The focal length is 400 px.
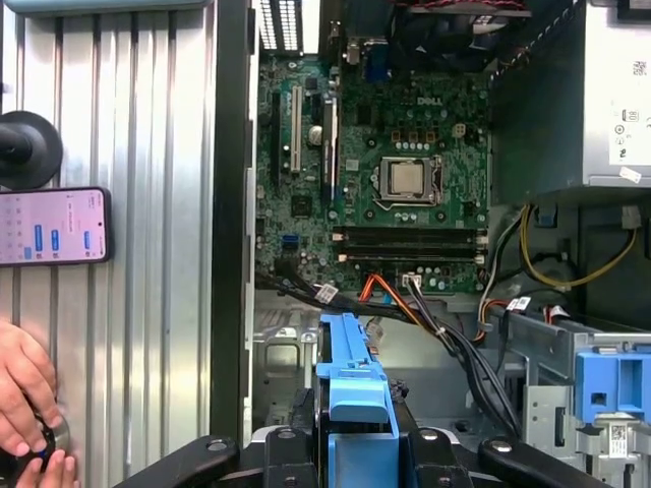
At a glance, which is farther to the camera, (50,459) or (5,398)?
(50,459)

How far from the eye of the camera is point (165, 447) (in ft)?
1.416

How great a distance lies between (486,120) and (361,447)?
400mm

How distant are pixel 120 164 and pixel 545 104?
0.415 meters

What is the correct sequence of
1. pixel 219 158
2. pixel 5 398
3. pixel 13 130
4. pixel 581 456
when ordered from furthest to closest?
pixel 13 130
pixel 5 398
pixel 581 456
pixel 219 158

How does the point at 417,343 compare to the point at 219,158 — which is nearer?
the point at 219,158

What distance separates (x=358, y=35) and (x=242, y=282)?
26.5 centimetres

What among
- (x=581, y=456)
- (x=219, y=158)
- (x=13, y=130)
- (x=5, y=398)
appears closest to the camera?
(x=219, y=158)

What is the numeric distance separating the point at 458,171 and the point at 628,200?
15.1cm

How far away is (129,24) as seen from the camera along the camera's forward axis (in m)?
0.429

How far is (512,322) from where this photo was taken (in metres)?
0.365

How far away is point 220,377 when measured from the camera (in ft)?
0.850

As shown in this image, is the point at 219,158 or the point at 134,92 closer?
the point at 219,158

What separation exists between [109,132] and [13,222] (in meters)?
0.134

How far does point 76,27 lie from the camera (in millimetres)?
427

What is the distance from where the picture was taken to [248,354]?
26.7 centimetres

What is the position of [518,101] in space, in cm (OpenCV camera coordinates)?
(18.3, -14.0, 38.0)

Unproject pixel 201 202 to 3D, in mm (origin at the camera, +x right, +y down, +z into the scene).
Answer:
(-132, -49, 429)

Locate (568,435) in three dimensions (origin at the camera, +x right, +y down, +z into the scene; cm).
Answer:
(17.1, 13.2, 28.1)

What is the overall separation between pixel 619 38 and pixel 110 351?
0.534 meters

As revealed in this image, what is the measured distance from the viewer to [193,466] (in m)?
0.094

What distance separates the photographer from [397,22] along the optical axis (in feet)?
1.036

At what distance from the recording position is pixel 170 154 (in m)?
0.429
